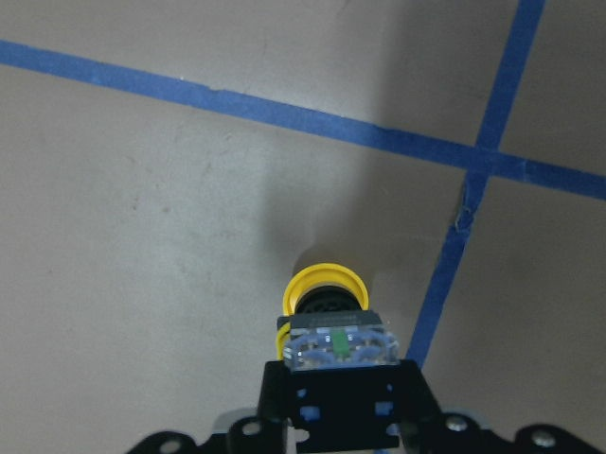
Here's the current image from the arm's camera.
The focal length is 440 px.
Tell me the distance from the viewpoint to the spot at pixel column 22, row 432. (in inches) Just the number.
Answer: 9.6
Estimate the camera's range to the spot at pixel column 588, row 345. (in inches) Just the number.
Answer: 8.3
depth of the spot at pixel column 395, row 65
(in inches) Just the number.
Answer: 7.1
How far is the spot at pixel column 588, row 345 to the spot at pixel column 480, row 438, in inches? Just the number.
Answer: 5.6
From the camera's point of view, which is nearer: the spot at pixel column 240, row 77 or the spot at pixel column 480, row 438?
Answer: spot at pixel column 480, row 438
